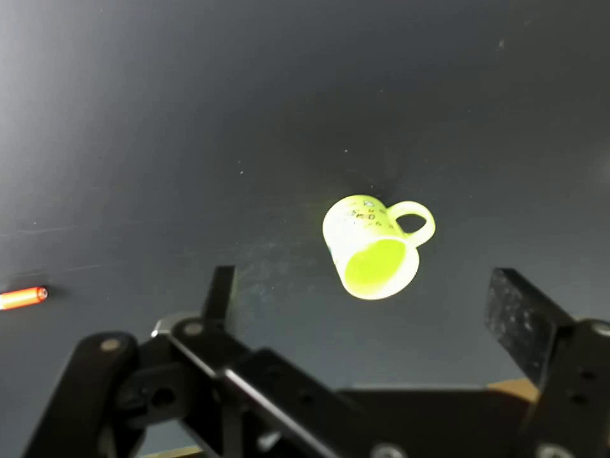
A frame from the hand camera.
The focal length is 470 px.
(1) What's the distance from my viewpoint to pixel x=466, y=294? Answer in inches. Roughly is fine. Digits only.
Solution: 28
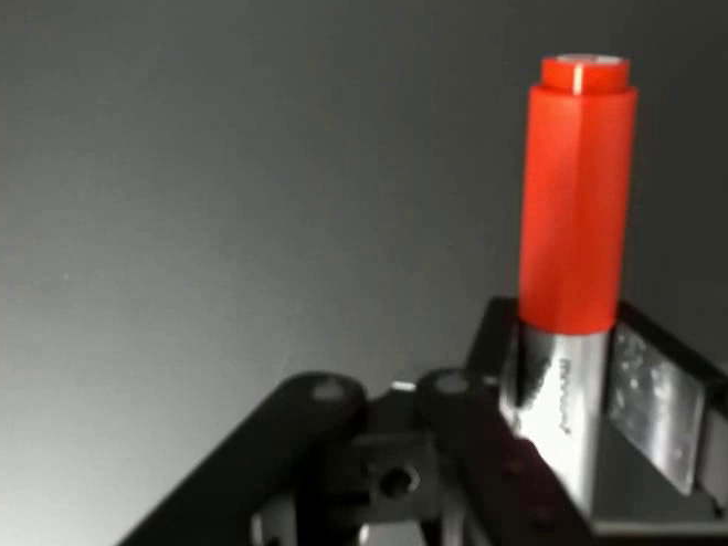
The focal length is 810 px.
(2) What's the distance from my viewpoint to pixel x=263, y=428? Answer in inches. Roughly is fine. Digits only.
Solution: 5
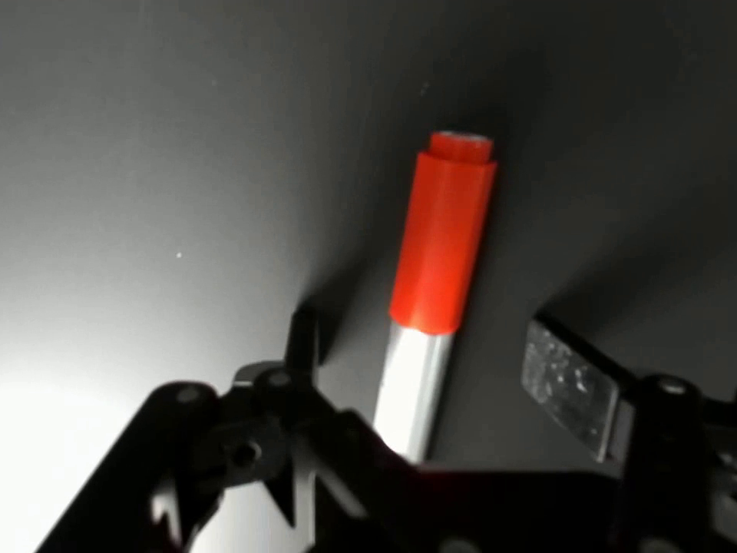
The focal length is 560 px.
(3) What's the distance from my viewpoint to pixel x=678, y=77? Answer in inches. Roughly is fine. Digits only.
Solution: 6
